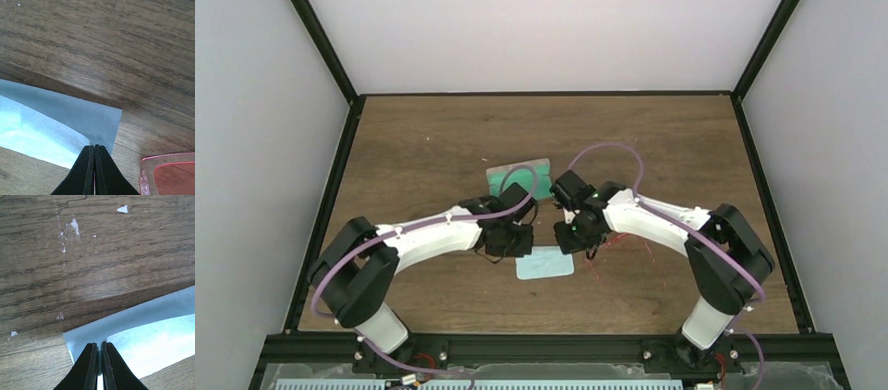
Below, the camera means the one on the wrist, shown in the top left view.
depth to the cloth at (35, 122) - 0.118 metres
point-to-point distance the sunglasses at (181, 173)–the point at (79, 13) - 0.148 metres
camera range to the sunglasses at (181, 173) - 0.132 metres
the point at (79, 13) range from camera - 0.110 metres
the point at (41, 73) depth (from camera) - 0.127 metres
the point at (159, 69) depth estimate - 0.112 metres
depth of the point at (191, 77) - 0.110 metres
